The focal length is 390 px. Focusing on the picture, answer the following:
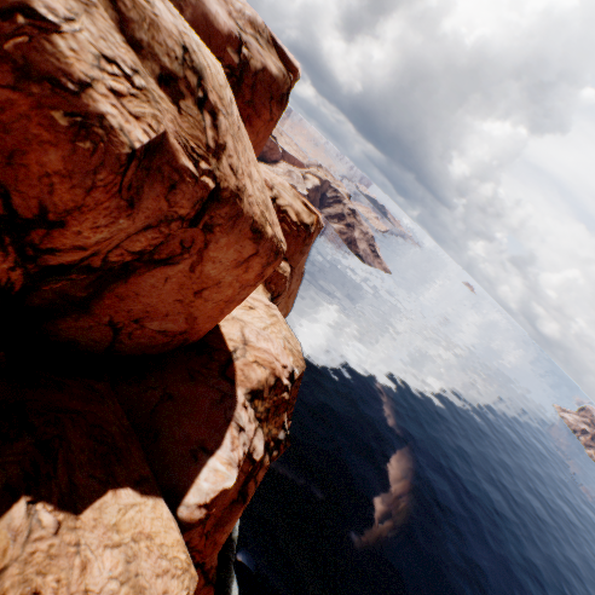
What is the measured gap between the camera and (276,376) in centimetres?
2282

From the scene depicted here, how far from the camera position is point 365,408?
207 ft

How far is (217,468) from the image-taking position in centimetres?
1704

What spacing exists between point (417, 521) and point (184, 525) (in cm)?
4545

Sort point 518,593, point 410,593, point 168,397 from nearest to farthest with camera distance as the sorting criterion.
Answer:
1. point 168,397
2. point 410,593
3. point 518,593

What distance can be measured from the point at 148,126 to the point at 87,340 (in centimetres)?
981

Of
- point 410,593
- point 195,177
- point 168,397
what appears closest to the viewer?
point 195,177

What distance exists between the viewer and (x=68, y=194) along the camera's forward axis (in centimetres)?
905

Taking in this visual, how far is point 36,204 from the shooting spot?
29.6ft

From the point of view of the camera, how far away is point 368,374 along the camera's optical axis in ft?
241

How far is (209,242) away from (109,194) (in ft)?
19.2

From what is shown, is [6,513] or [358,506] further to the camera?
[358,506]

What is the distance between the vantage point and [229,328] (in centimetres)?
2358

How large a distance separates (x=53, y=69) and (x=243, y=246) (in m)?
9.81

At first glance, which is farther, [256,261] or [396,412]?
[396,412]

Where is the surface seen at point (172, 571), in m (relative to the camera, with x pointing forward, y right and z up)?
(12.76, -4.41, -9.61)

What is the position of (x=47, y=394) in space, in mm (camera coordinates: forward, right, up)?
(11365, -7882, -3071)

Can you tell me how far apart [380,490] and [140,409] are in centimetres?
4215

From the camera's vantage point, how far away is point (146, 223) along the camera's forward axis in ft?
38.7

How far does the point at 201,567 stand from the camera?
20850 mm

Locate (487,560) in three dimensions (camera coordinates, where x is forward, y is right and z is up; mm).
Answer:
(56346, 26941, -37726)

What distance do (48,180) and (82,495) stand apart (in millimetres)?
8763

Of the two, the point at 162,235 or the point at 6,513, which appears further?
the point at 162,235
